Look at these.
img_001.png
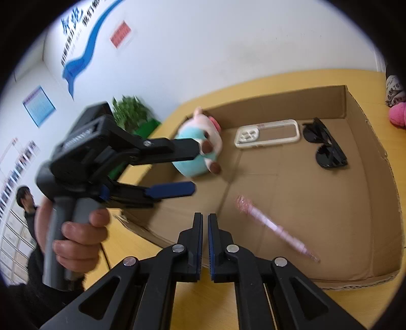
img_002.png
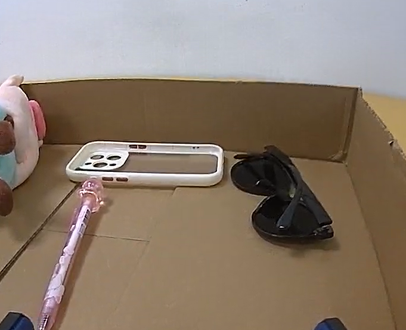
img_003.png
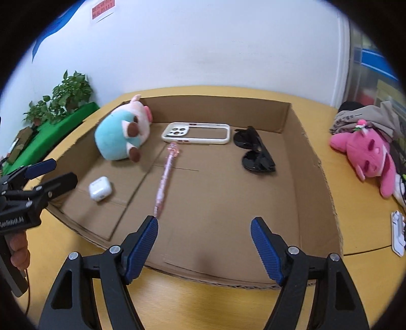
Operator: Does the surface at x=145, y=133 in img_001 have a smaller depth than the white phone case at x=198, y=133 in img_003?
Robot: No.
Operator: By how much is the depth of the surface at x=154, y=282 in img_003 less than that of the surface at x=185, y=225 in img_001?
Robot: 13 centimetres.
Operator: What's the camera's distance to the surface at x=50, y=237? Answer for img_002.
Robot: 25 centimetres.
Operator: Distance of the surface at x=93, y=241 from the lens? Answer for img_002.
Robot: 25 centimetres.
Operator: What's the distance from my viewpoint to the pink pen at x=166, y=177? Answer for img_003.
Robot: 25 centimetres.
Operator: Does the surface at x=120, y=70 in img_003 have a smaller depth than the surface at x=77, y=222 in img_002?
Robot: No.
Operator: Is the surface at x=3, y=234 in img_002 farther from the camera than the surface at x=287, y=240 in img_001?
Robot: Yes.
